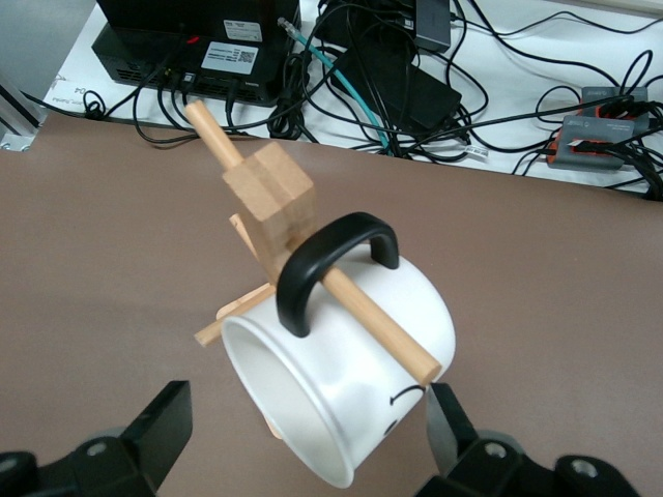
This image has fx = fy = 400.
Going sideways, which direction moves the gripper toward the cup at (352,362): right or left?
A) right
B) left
A
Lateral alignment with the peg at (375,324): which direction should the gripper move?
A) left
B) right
B
